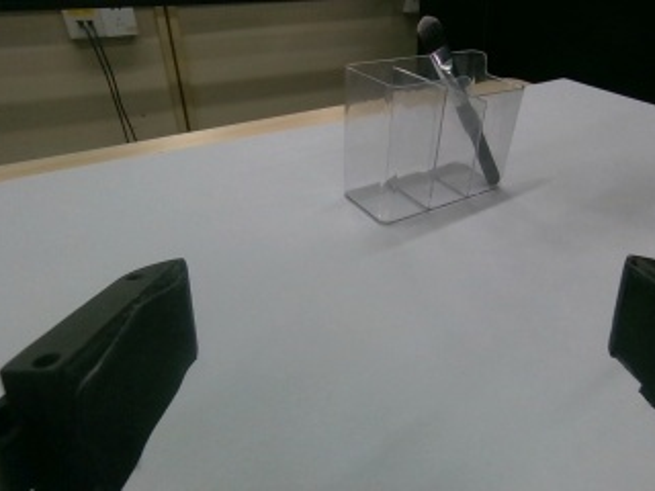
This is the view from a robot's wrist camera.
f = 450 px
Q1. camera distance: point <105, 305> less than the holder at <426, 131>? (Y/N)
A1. Y

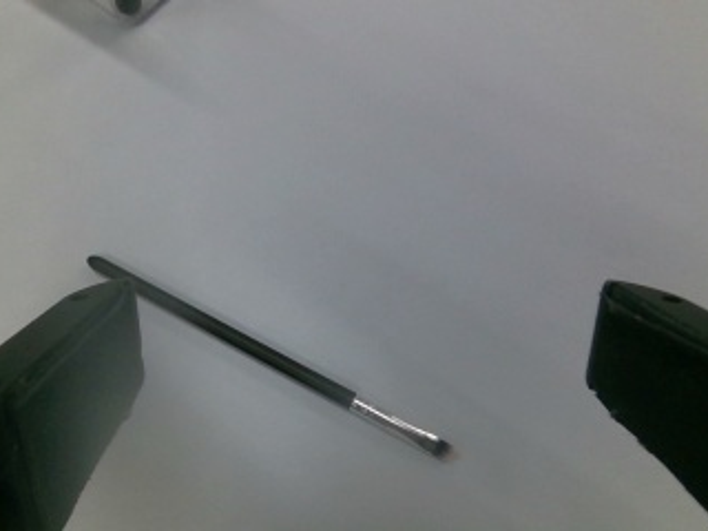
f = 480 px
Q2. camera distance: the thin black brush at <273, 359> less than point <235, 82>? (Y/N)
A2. Y

